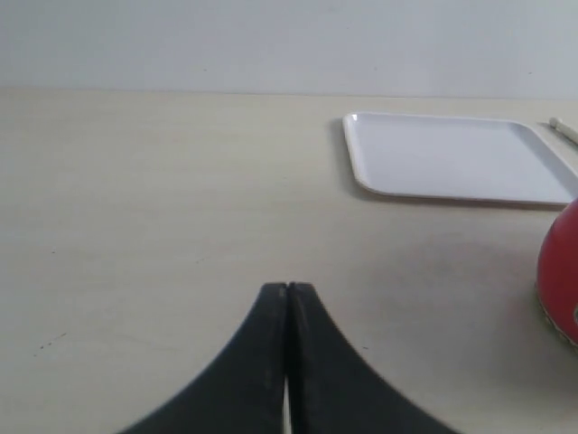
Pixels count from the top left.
The estimated depth of point (424, 105) from the camera is 67.5 cm.
Going straight from point (79, 244) to point (154, 18) covers 34.6 cm.
The actual distance between point (424, 105) and point (545, 36) is close to 20.4 cm.
The depth of point (545, 36) is 66.9 cm.
A straight line from point (480, 277) to point (455, 190) would be 13.0 cm long.
